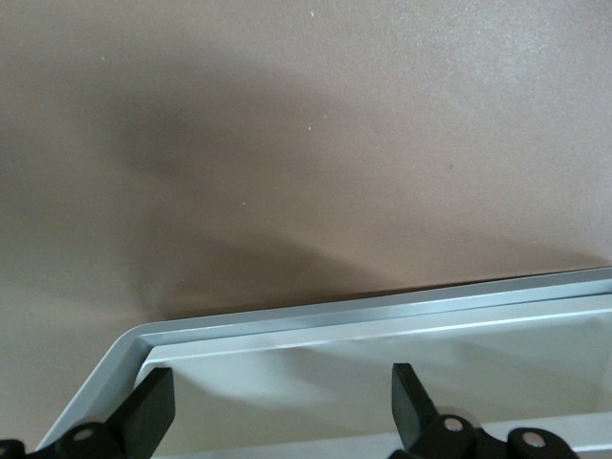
Depth estimate for point [449, 202], please.
a: 18.2 cm b: 9.8 cm
Answer: a
Which one is closer up, point [300, 269] or point [294, 41]?
a: point [300, 269] b: point [294, 41]
Answer: b
Between point [145, 267] and point [102, 82], what's the distance?
a: 29.0 cm b: 9.7 cm c: 50.2 cm d: 16.8 cm
Answer: b
What's the camera depth reading for point [501, 25]?
a: 14.8 cm b: 22.5 cm
Answer: a
Checking: how far is point [563, 360] from point [300, 269]?
a: 14.1 cm b: 24.3 cm c: 42.1 cm d: 72.7 cm
Answer: a
Tell me if point [145, 267] is farther away than point [102, 82].
a: No b: Yes
Answer: b
